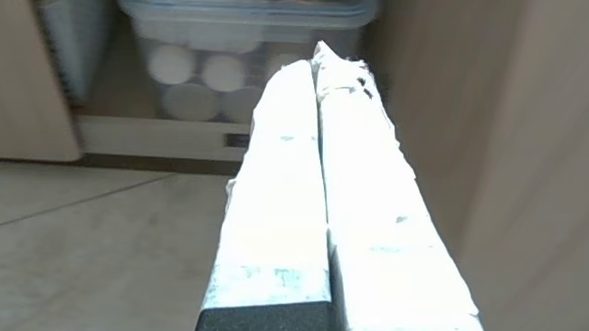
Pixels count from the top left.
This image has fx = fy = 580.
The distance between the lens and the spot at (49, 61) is 0.65 m.
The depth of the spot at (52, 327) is 0.74 m.
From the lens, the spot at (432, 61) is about 0.57 m away.
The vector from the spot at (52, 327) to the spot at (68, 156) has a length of 0.23 m.
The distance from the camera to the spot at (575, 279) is 0.35 m.
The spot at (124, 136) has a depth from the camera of 0.81 m.
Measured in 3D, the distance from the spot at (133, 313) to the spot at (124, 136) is 0.24 m.
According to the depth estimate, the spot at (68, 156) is 0.81 m from the camera.
